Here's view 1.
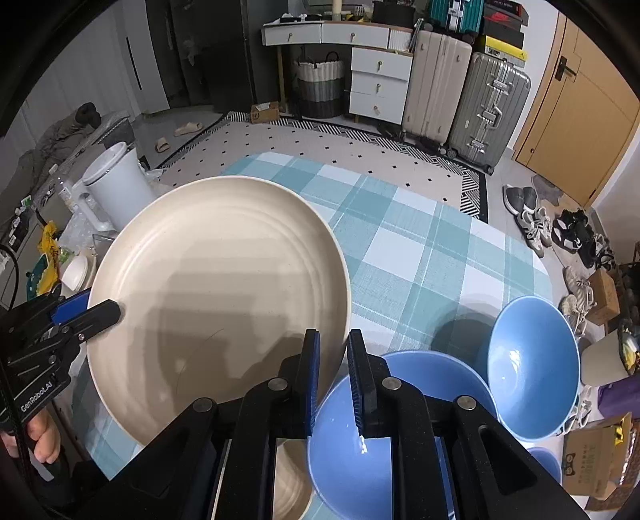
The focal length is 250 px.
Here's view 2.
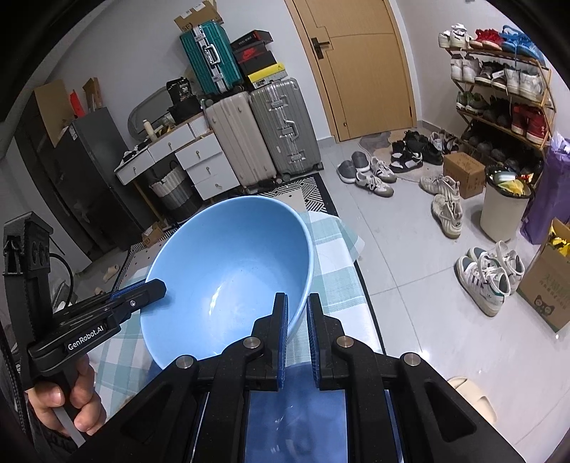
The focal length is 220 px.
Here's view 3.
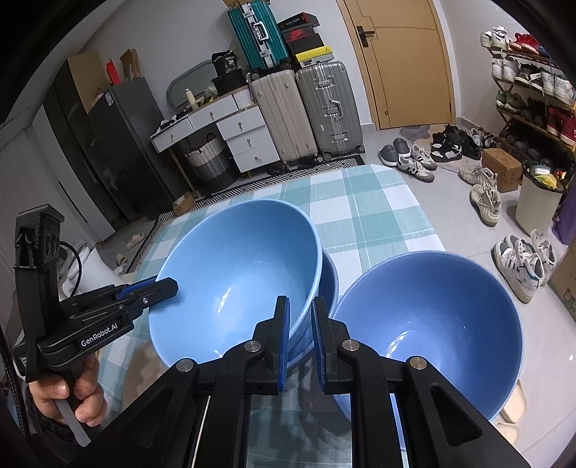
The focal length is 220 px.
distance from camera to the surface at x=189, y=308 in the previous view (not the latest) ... 0.210 meters
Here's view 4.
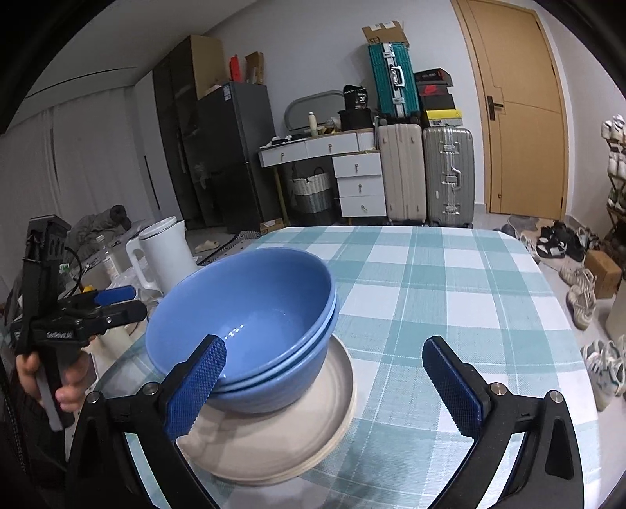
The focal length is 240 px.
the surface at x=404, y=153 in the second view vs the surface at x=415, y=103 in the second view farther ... the surface at x=415, y=103 in the second view
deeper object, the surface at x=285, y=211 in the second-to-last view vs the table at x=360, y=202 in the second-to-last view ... the table at x=360, y=202 in the second-to-last view
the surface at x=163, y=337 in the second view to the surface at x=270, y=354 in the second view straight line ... 0.148 meters
